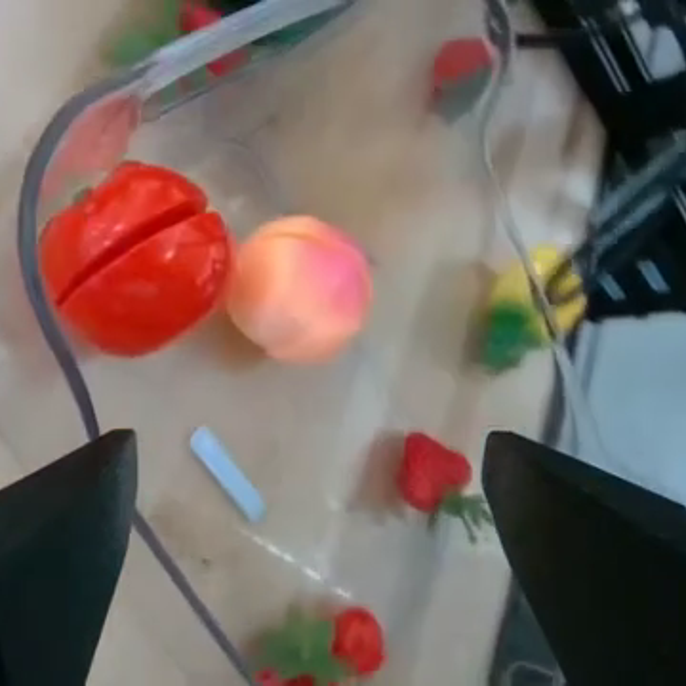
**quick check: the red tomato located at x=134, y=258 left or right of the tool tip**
left

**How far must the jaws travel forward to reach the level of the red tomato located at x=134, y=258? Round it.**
0.06 meters

